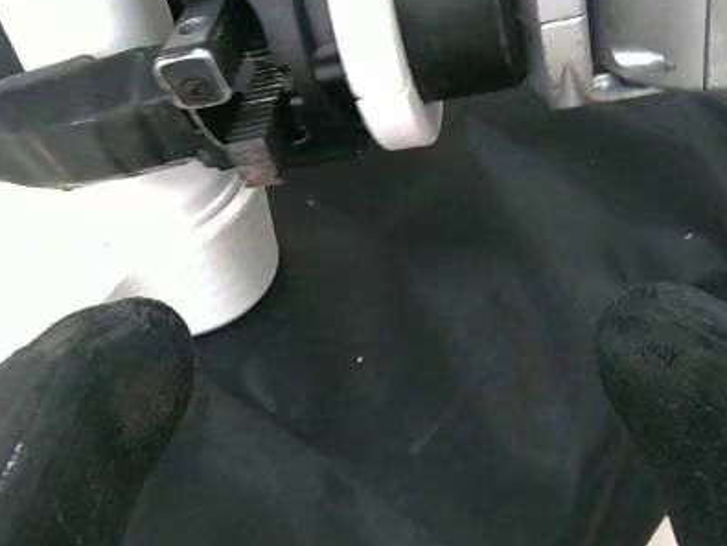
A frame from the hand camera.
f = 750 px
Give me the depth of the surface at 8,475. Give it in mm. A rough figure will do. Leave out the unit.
60
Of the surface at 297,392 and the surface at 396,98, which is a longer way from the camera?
surface at 297,392
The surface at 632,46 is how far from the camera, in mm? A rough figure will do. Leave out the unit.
131
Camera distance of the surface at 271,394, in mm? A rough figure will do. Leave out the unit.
225
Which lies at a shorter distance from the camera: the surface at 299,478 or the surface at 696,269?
surface at 299,478
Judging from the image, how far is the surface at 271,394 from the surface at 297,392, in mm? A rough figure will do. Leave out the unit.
8
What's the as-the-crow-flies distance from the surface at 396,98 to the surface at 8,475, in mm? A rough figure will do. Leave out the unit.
95
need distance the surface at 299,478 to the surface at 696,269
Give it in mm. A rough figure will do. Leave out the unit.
156
